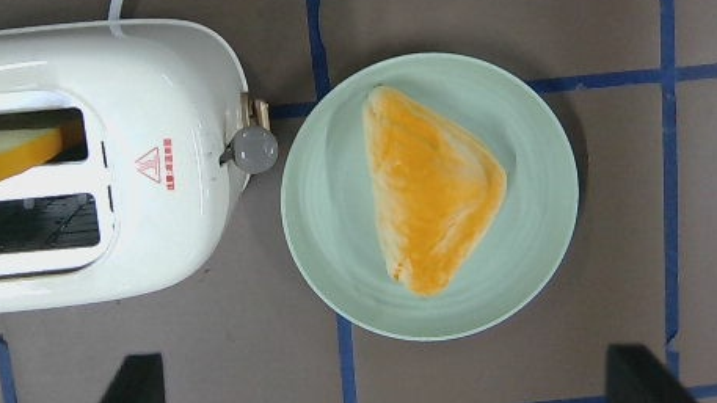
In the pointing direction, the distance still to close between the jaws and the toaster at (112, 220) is 18.8 cm.
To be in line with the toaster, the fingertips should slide 11.5 cm left.
